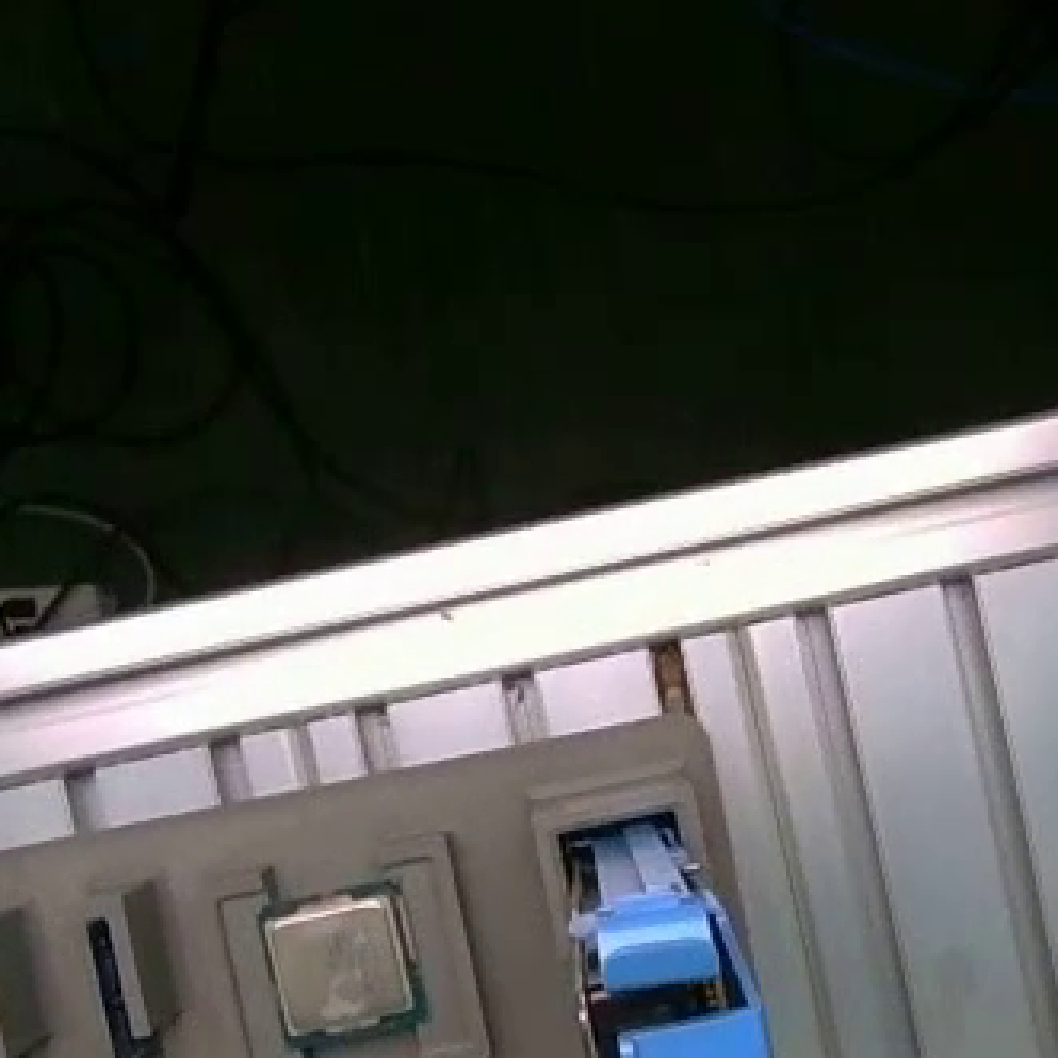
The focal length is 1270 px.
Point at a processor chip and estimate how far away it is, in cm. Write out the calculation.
Pixel: (334, 947)
Edge pixels: (327, 900), (356, 1034)
Apparent span = √((356 − 327)² + (1034 − 900)²) = 137 px
Actual span ≈ 3.5 cm
Depth = focal length × actual span ÷ apparent span = 1270 × 3.5 ÷ 137 = 32.4 cm
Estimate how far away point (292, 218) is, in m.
1.15
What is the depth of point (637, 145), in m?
1.16
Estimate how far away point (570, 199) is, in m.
1.16
